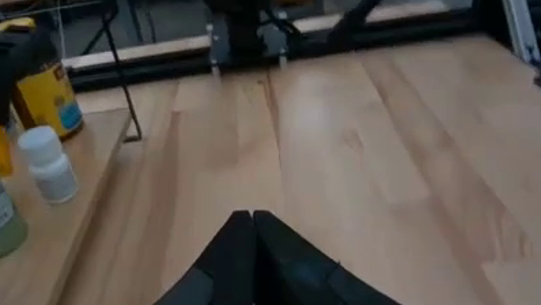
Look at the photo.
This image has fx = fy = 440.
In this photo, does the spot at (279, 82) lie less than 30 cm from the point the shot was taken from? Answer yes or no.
No.

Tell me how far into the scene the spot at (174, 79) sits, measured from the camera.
73.6 cm.

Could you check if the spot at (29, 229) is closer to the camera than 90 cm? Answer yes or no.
Yes.

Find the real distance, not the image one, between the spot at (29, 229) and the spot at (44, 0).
212.6 cm.

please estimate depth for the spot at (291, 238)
9.0 cm.

